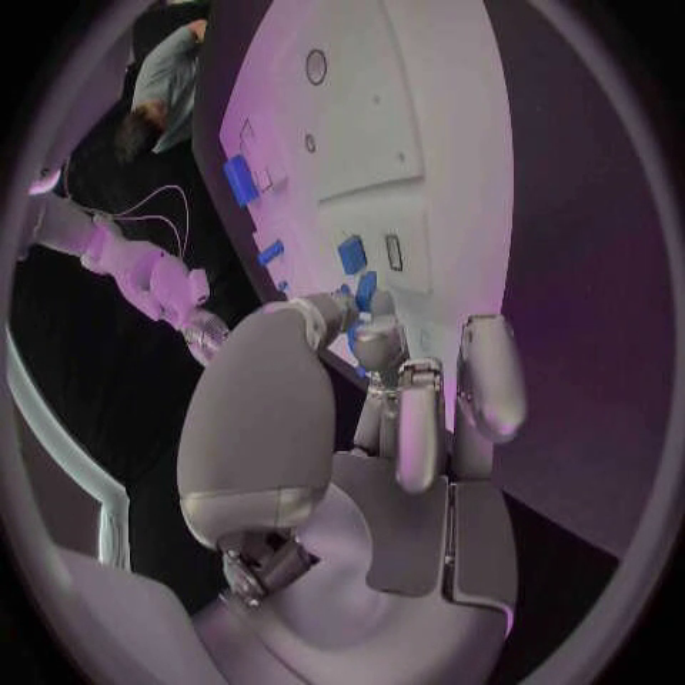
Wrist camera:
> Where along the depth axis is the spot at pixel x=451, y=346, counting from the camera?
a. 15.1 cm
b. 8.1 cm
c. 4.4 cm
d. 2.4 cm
a
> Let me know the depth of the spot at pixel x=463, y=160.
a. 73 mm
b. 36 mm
a
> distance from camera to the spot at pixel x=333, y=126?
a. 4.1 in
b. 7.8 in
a
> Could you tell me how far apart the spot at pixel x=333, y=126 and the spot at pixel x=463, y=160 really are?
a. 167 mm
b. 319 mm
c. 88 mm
c
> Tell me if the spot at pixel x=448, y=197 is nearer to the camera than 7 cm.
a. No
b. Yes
a
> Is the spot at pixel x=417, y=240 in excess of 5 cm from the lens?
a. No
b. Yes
b
